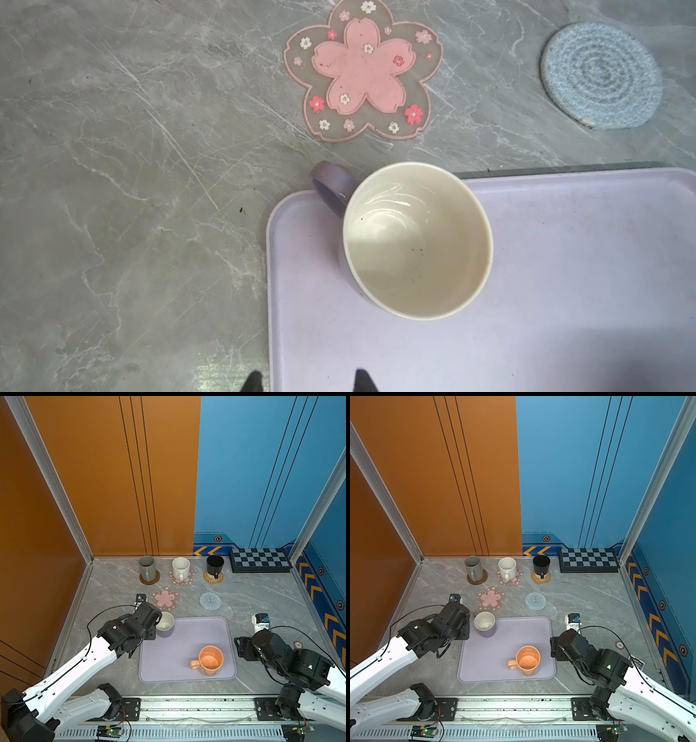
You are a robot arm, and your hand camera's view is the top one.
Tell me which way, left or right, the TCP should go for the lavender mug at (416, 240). right
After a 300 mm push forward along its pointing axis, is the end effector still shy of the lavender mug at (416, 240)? nope
